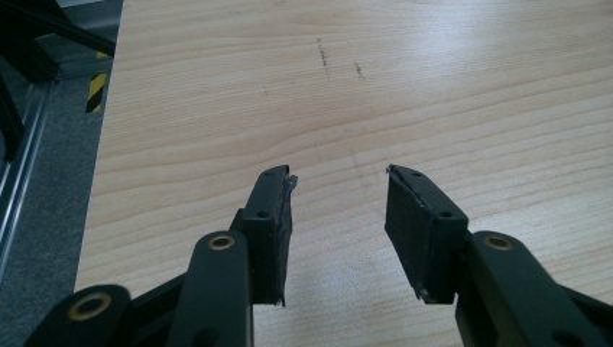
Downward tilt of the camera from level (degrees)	59
